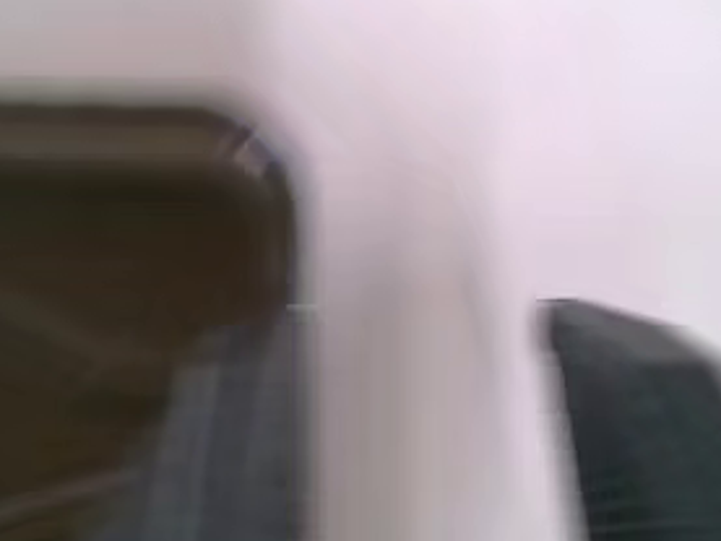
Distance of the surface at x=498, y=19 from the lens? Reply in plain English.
From the viewpoint of this photo, the surface at x=498, y=19 is 13.6cm away.

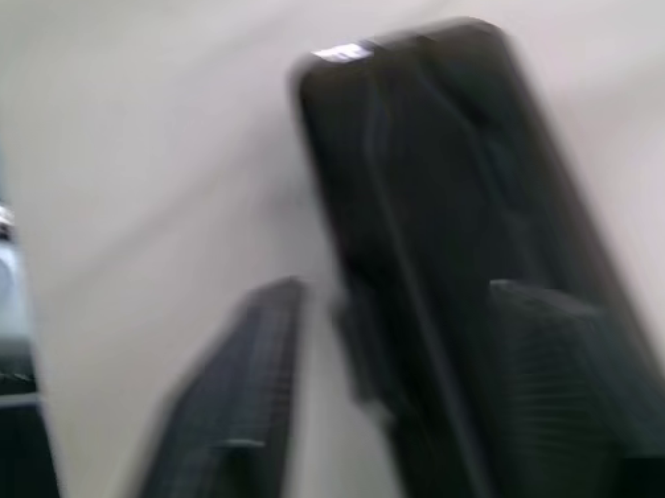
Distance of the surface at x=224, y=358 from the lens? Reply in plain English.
From the viewpoint of this photo, the surface at x=224, y=358 is 7.0cm away.

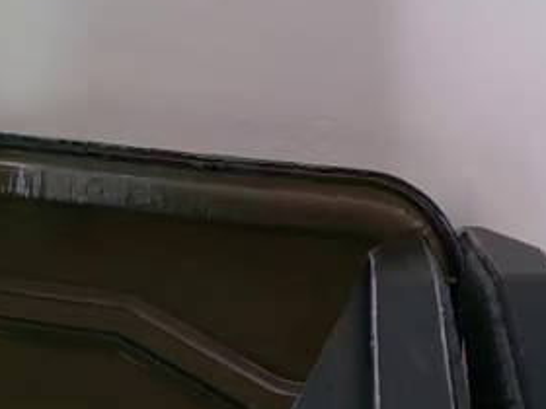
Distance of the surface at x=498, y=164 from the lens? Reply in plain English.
From the viewpoint of this photo, the surface at x=498, y=164 is 10.7cm away.

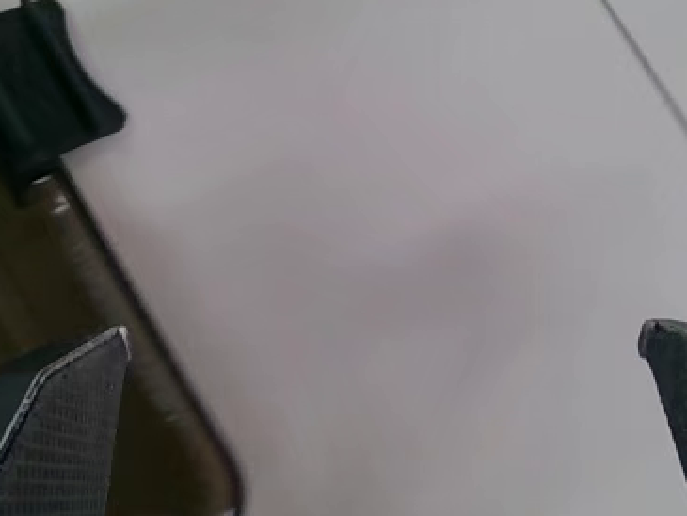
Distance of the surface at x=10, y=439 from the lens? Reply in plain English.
From the viewpoint of this photo, the surface at x=10, y=439 is 6.4cm away.

